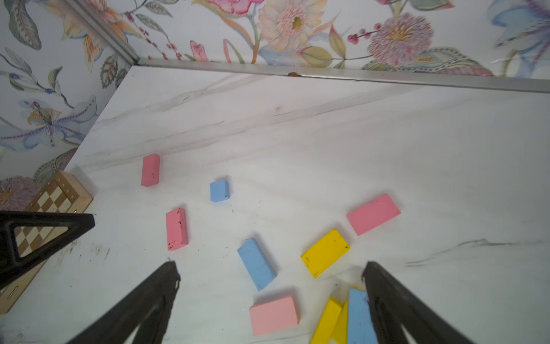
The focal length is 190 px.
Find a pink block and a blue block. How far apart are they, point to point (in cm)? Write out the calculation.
Pink block: pixel (381, 210), depth ≈ 25.6 cm
Blue block: pixel (262, 274), depth ≈ 26.6 cm
Offset in the image plane ≈ 17.9 cm
Depth offset = 26.6 - 25.6 = 1.0 cm
Straight-line distance = sqrt(offset in the image plane^2 + depth offset^2) = sqrt(17.9^2 + 1.0^2) = 17.9 cm
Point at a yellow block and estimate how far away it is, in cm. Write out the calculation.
Pixel: (329, 248)
Opposite edges: (307, 267), (342, 237)
Apparent size = sqrt((342 - 307)^2 + (267 - 237)^2) = 46 px
Real size ≈ 6.0 cm
Depth = focal length * real size / apparent size = 190 * 6.0 / 46 = 24.8 cm
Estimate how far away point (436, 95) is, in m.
0.309
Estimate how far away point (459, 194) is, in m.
0.253
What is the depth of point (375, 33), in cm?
33.4
